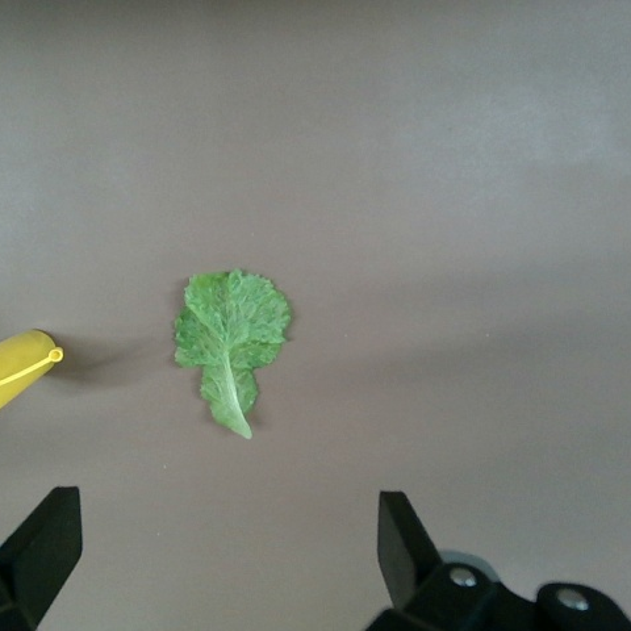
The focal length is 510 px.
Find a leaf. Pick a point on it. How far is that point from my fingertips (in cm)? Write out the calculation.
Where the fingertips would meet: pixel (234, 503), depth ≈ 16.4 cm
Leaf: pixel (230, 325), depth ≈ 51.4 cm
Ahead = object depth − fingertip depth = 51.4 − 16.4 = 35.0 cm
Right of the fingertips ≈ -2.6 cm
Down from the fingertips ≈ -5.2 cm
Straight-line distance = √(ahead² + right² + down²) = √(35.0² + (-2.6)² + (-5.2)²) = 35.5 cm
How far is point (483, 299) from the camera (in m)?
0.54
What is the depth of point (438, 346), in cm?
54.9
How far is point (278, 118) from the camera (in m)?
0.50
